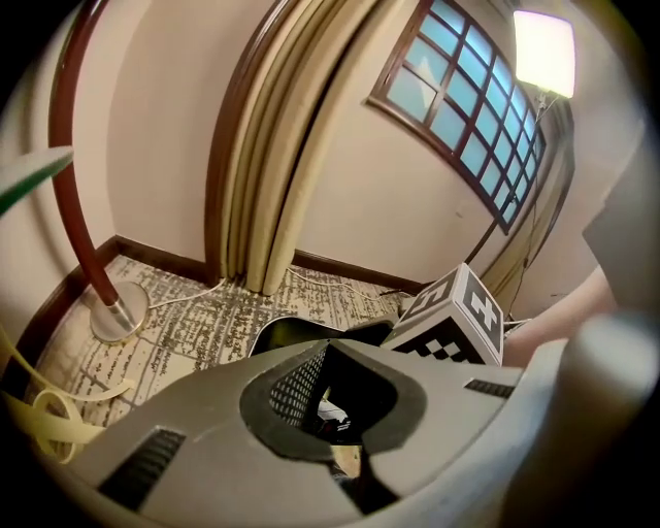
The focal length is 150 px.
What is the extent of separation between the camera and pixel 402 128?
1.815ft

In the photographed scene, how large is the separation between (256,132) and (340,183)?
432 mm

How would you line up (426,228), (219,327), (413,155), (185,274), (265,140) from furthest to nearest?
(426,228), (413,155), (185,274), (219,327), (265,140)

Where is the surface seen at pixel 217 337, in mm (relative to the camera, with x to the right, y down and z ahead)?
(-382, 268, 451)

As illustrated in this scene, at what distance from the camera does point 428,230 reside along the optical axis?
0.902 m

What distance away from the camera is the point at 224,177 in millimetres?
399

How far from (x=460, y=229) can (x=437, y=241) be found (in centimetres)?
22.1

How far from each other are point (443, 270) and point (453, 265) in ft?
0.333

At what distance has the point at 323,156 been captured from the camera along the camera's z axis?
0.402 metres

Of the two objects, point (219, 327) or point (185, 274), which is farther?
point (185, 274)

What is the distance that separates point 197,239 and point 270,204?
323 millimetres

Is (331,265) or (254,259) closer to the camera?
(254,259)

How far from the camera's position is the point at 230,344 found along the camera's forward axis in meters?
0.455

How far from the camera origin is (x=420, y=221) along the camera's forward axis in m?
0.857

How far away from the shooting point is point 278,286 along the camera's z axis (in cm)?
69.9

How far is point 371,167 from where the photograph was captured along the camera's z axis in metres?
0.661

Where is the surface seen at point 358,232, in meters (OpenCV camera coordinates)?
(0.188, -0.169, 0.867)
